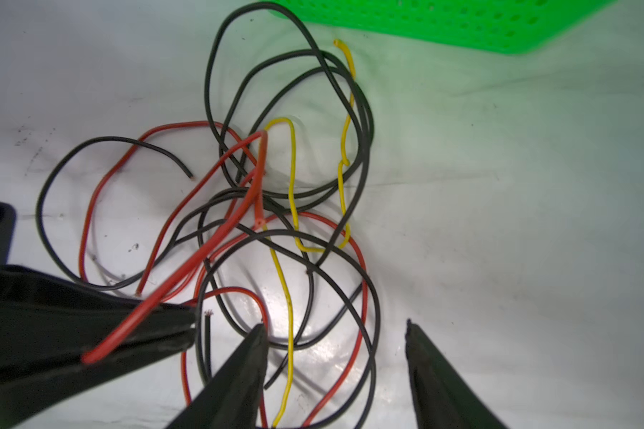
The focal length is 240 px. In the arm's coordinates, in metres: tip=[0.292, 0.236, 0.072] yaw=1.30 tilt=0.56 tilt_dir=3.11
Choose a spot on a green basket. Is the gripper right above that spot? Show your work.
Green basket: at (499, 25)
Spot straight below the gripper: (349, 302)
Error right in the image ≈ 0.075 m
Error up in the image ≈ 0.134 m
Image right, in the arm's axes = (cos(yaw), sin(yaw)) = (cos(1.30), sin(1.30)) = (0.267, 0.964)
Image up, in the arm's axes = (-sin(yaw), cos(yaw)) = (-0.964, 0.267)
Move = error right * image right + error up * image up = 0.075 * (0.267, 0.964) + 0.134 * (-0.964, 0.267) = (-0.109, 0.108) m
Goal = tip + move = (0.292, 0.236) + (-0.109, 0.108) = (0.183, 0.344) m
Length of the move = sqrt((-0.109)^2 + 0.108^2) = 0.153 m
Lined up (within 0.02 m)? 0.153 >= 0.02, so no
